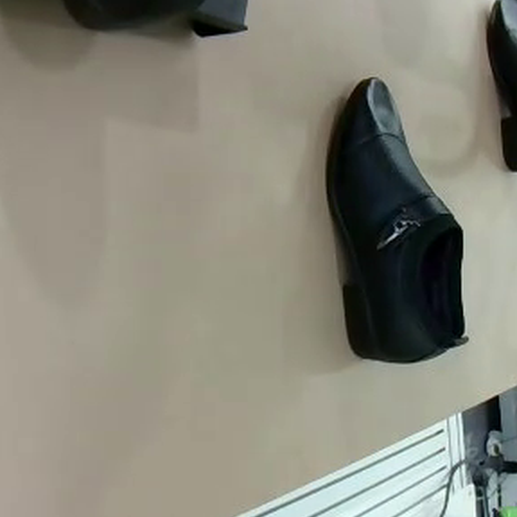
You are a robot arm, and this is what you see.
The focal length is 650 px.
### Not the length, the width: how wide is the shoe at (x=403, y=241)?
10.4 centimeters

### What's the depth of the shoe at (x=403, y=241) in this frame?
54.7 centimeters

